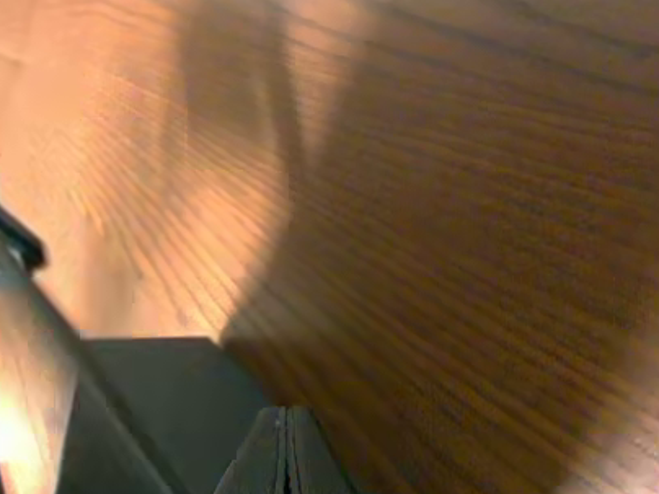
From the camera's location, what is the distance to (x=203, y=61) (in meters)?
0.380

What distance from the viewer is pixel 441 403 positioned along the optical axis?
8.40 inches

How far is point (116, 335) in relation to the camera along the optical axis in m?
0.435

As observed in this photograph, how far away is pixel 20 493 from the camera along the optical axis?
1.888 feet

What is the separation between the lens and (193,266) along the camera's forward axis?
0.358 metres

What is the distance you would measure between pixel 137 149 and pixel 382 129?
0.274 m

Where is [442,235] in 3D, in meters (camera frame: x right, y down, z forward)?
(0.046, -0.005, 0.223)

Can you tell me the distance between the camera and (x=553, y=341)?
0.187 meters

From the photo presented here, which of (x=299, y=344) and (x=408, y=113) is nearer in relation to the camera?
(x=408, y=113)

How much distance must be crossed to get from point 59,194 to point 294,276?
0.427 meters

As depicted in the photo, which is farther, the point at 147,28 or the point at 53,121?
the point at 53,121

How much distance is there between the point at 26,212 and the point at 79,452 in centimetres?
52.9

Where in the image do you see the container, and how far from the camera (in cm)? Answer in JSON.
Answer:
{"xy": [159, 396], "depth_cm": 25.3}

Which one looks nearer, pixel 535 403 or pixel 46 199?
pixel 535 403

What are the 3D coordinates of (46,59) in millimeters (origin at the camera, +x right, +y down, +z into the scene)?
(-390, -259, 697)

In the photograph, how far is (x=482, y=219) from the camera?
21.1 cm

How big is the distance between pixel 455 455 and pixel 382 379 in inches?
1.73

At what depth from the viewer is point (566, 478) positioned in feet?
0.586
